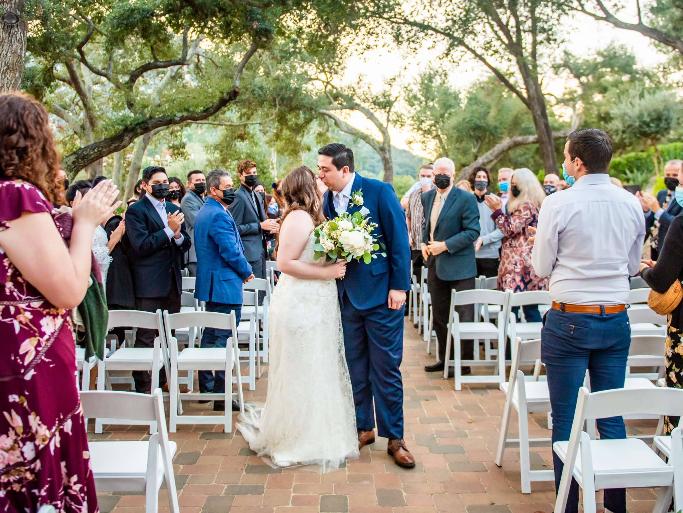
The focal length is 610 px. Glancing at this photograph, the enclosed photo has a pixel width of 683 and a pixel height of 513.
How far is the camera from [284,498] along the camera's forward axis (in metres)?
3.59

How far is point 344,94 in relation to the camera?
79.7 feet

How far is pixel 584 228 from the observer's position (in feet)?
10.2

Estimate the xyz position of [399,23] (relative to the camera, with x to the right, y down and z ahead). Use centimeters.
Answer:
(142, -574, 1515)

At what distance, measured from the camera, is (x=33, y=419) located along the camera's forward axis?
6.56 feet

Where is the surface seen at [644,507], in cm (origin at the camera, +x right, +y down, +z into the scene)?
(171, 141, 349)

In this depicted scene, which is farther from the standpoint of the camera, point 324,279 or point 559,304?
point 324,279

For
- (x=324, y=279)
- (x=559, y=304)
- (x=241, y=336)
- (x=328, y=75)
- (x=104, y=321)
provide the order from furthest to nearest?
(x=328, y=75), (x=241, y=336), (x=324, y=279), (x=559, y=304), (x=104, y=321)

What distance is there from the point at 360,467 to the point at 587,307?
183 cm

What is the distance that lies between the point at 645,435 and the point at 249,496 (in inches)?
109

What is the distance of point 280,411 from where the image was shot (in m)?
4.14

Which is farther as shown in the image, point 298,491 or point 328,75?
point 328,75

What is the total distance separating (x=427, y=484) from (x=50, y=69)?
14.3 m

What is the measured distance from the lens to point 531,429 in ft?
15.6

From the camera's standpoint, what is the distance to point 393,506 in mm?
3496

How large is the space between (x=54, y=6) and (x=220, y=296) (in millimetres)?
9521

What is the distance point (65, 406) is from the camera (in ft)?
6.82

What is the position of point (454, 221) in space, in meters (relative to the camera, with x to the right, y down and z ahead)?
(1.13, -0.35, 6.15)

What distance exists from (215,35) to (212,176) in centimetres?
929

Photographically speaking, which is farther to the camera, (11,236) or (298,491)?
(298,491)

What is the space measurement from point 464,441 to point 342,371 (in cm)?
110

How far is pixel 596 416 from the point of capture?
257 centimetres

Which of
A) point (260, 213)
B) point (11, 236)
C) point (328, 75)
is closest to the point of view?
point (11, 236)
